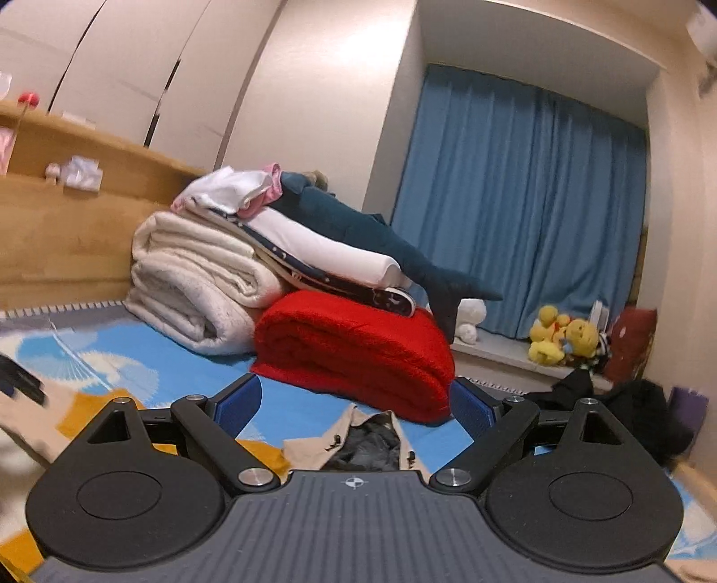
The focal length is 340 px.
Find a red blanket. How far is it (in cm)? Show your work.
Position in the image: (322, 343)
Edges: (347, 397), (363, 305)
Size in pixels = √((363 - 347)² + (397 - 305)²) = 93 px
Actual size ≈ 25.3 cm
Depth = focal length × actual size / size in pixels = 340 × 25.3 / 93 = 92.5 cm
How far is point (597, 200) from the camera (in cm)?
169.1
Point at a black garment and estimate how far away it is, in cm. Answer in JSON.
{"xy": [638, 403], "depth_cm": 70.2}
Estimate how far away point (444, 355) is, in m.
0.898
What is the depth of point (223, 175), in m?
1.172
